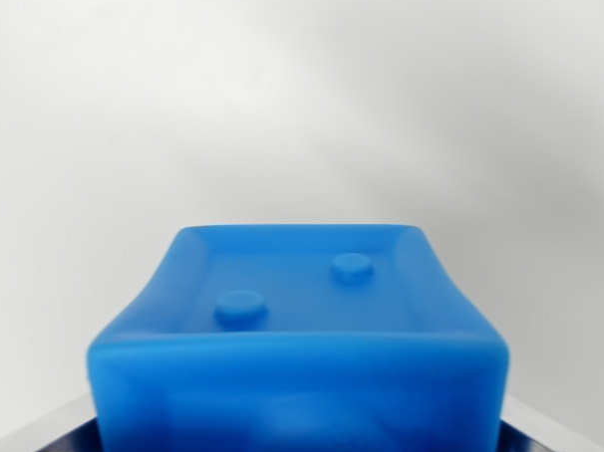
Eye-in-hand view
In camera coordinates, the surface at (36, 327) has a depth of 28 centimeters.
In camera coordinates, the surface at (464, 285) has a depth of 27 centimeters.
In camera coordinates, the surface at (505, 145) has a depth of 25 centimeters.
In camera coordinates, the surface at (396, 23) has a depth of 24 centimeters.
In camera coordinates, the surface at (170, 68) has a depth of 24 centimeters.
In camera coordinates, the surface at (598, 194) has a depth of 25 centimeters.
